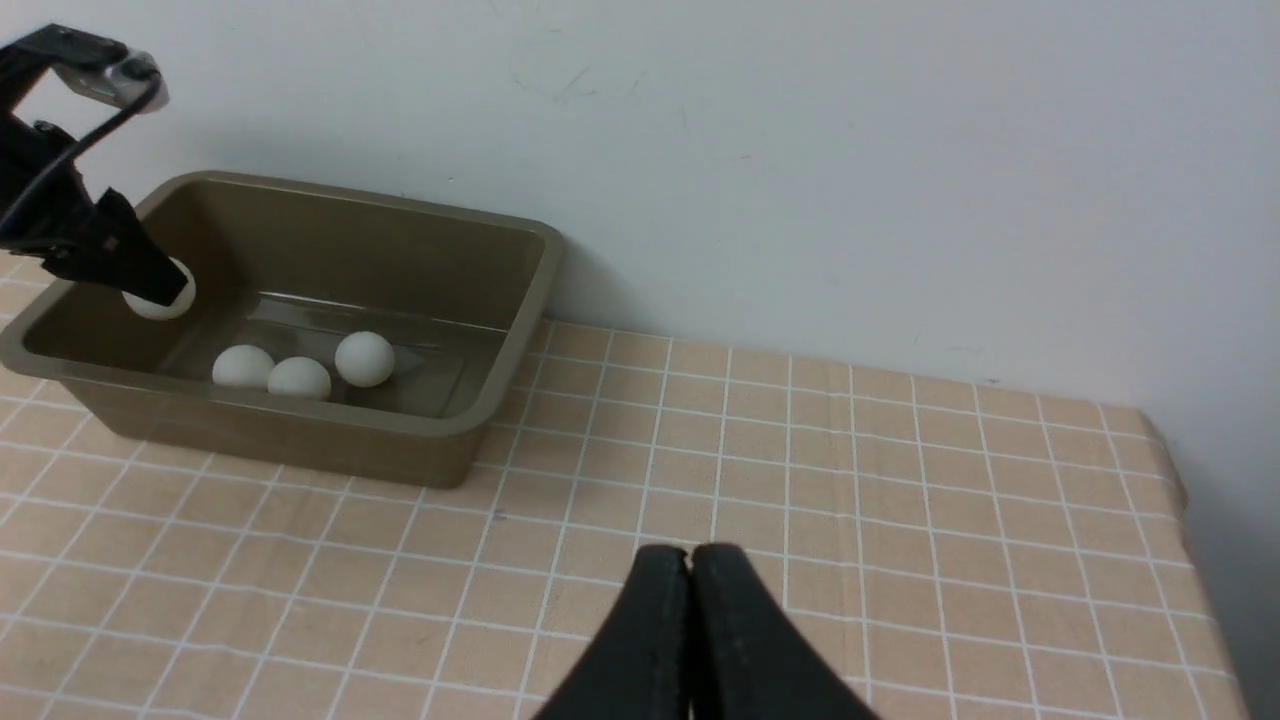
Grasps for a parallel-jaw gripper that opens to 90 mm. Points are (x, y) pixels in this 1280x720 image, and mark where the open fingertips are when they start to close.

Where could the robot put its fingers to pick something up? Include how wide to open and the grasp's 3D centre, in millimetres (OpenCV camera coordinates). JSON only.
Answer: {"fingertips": [[320, 396], [412, 353]], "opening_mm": 73, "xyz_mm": [-211, -1, 655]}

